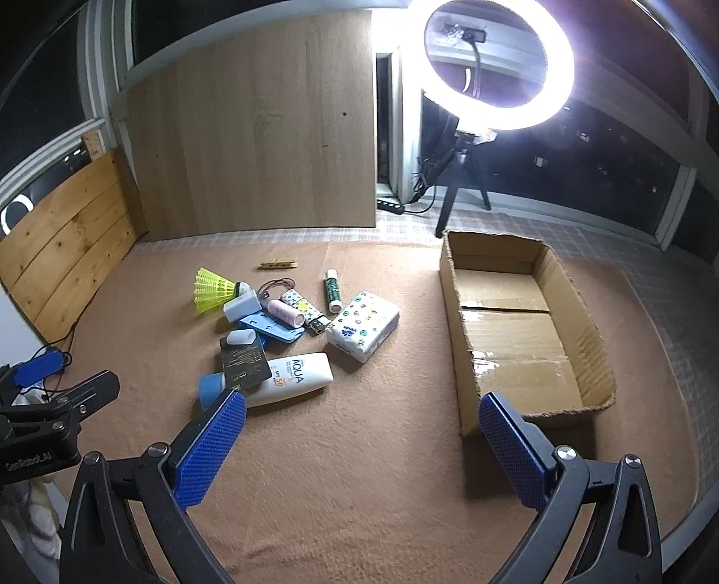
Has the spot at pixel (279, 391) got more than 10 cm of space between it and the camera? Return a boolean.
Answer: true
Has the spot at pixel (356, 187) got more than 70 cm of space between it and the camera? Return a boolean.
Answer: false
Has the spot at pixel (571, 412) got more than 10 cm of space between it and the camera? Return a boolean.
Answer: true
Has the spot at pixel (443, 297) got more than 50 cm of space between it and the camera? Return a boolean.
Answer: false
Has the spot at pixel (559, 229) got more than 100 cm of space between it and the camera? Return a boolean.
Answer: false
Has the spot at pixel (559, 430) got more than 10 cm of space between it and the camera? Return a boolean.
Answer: true
